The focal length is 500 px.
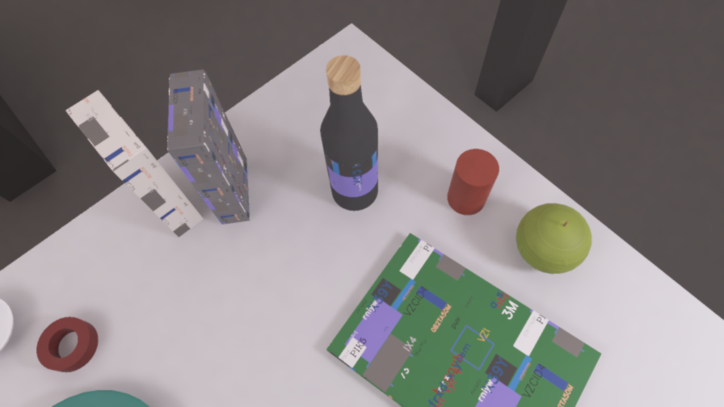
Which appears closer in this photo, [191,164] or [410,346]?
[191,164]

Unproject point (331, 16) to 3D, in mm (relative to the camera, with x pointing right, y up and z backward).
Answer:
(-125, 769, -2035)

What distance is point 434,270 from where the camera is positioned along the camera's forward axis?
0.575 metres

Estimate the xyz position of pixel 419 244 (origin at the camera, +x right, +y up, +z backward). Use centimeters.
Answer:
(6.9, -4.9, -58.9)

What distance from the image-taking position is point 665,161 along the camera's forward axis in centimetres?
169.9

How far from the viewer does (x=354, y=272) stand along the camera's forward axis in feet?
1.931

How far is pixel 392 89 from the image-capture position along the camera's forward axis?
703 mm

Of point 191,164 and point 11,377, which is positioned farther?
point 11,377

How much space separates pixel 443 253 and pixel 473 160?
0.115m

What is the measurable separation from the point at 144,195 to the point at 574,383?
491mm

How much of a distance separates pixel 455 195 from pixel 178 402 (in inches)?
15.15

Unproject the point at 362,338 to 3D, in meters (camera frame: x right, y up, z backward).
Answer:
(0.000, -0.149, -0.544)

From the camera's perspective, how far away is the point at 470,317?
55.0 cm

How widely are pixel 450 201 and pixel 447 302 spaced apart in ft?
0.417

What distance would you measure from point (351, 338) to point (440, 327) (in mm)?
99

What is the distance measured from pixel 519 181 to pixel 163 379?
48.3 centimetres

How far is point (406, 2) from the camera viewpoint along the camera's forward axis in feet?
6.743

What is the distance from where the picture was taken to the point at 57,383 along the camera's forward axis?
545 millimetres

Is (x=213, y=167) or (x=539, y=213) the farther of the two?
(x=539, y=213)

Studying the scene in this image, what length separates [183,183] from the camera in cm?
64.7

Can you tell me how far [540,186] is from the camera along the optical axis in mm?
630
